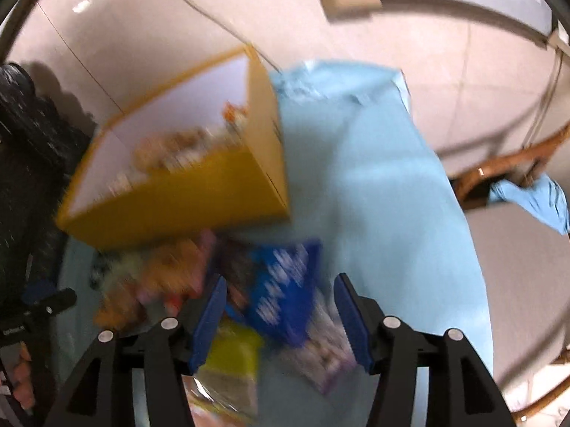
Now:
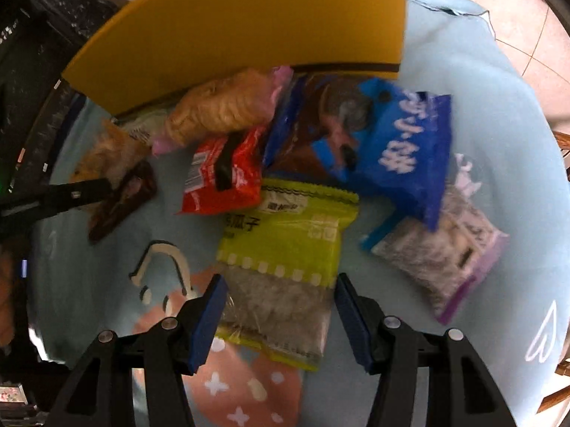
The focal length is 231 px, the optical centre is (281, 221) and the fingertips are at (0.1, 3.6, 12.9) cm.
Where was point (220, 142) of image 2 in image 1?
[178, 299]
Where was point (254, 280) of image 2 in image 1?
[214, 378]
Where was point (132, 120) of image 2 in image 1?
[118, 259]
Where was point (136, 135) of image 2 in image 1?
[126, 279]
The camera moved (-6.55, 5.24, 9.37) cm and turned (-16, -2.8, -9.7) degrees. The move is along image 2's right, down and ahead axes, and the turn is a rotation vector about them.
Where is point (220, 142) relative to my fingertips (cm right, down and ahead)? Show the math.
Same point in image 1: (178, 299)
Lens distortion: too large to triangulate
Estimated depth: about 14.0 cm
Right of the camera: about -3.9 cm
Down from the camera: about -5.1 cm
Offset = (right, down, depth) - fingertips = (-3.9, -5.1, 14.0) - (0.1, 3.6, 12.9) = (-4.0, -8.7, 1.1) cm
Is that point where the fingertips would close? no
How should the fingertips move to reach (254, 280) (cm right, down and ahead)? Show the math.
Same point in image 1: (214, 378)
Lens distortion: too large to triangulate
Estimated depth: about 12.4 cm
Right of the camera = (x - centre x) * depth / focal length = (254 - 281) * 12.4 / 231 = -1.4 cm
Down from the camera = (y - centre y) * depth / focal length = (280 - 221) * 12.4 / 231 = 3.2 cm
Offset = (right, down, depth) - fingertips = (-1.4, 3.2, 12.4) - (0.1, 3.6, 12.9) = (-1.5, -0.4, -0.5) cm
Is that point where the fingertips would close? yes
